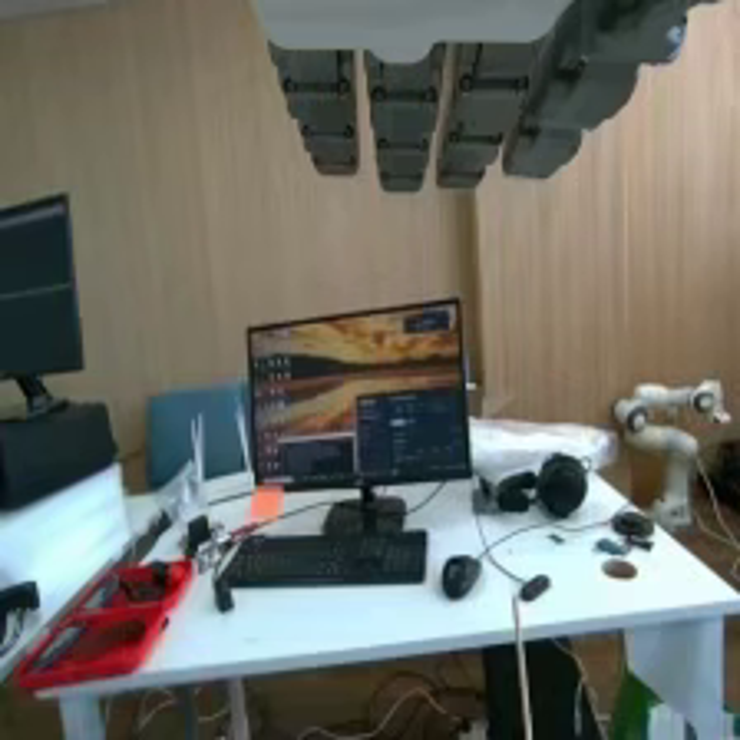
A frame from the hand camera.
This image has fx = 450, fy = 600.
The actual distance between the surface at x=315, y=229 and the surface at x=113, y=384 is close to 1.40 meters.
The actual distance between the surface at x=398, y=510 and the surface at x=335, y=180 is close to 1.87 meters.
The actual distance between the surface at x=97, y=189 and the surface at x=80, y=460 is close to 1.93 meters.
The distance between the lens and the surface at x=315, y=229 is 2.64 meters.
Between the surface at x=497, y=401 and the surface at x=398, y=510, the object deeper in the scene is the surface at x=497, y=401.
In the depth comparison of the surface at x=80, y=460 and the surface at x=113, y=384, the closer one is the surface at x=80, y=460.
